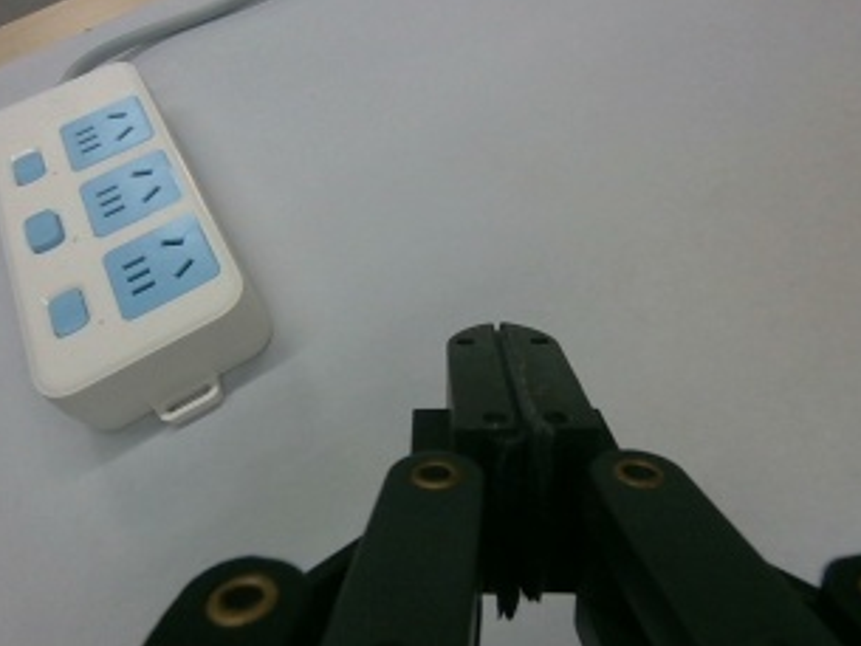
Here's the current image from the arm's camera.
- Say the blue switch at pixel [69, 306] is blown rightward. Does it drift toward the middle or the edge of the image?
- the middle
- If this photo were rotated a quarter turn clockwise, which part would the power strip end up in, bottom or top?
- top
